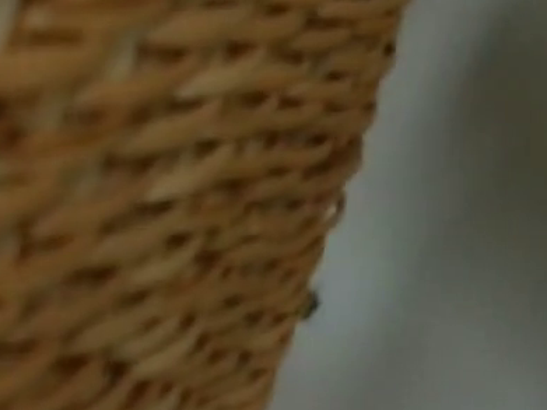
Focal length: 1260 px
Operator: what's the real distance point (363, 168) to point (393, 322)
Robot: around 1.9 centimeters
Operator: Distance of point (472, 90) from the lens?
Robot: around 14.2 centimeters
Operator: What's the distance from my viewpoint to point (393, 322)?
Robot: around 15.0 centimeters
